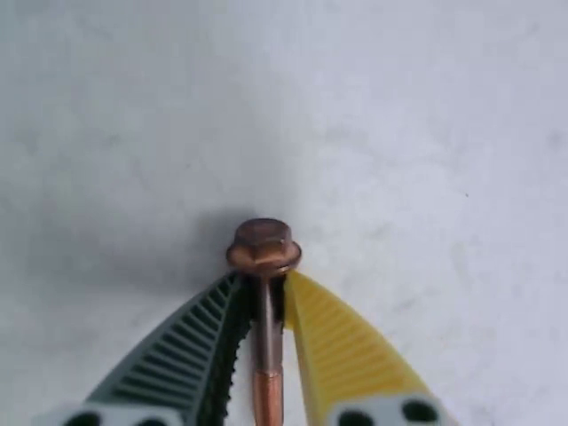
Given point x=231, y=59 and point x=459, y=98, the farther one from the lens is point x=459, y=98.
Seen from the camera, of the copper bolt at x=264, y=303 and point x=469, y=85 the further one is point x=469, y=85.
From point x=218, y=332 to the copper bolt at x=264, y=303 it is 0.8 inches.
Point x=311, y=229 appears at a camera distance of 5.3 inches.
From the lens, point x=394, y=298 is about 6.1 inches away.
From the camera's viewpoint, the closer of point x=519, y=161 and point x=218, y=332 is point x=218, y=332.
